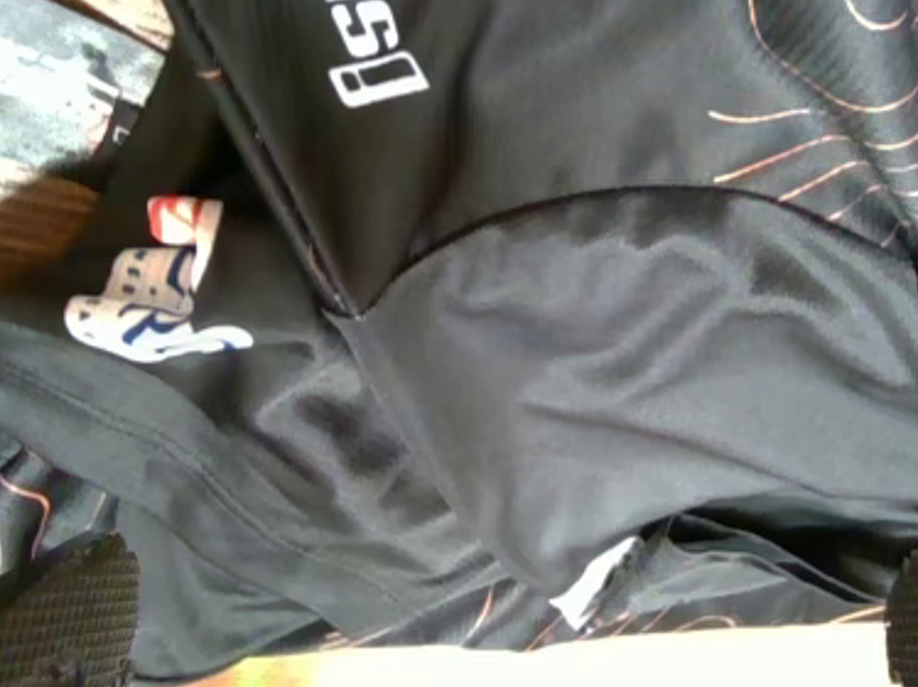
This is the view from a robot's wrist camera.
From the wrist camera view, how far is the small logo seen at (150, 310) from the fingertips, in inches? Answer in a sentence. The straight-line distance between the gripper tips and the small logo seen at (150, 310) is 3.3 inches.
